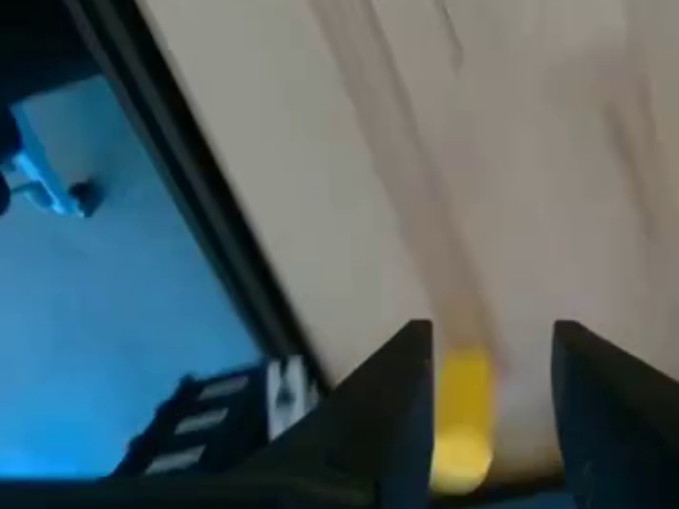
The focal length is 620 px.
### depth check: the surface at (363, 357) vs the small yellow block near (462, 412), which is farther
the surface at (363, 357)

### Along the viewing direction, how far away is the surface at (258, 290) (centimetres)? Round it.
32 centimetres

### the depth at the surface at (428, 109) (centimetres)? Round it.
26 centimetres

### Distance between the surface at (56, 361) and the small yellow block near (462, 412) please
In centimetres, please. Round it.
140 centimetres

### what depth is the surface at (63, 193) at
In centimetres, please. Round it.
119 centimetres

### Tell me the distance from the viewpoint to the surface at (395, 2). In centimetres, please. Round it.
25 centimetres

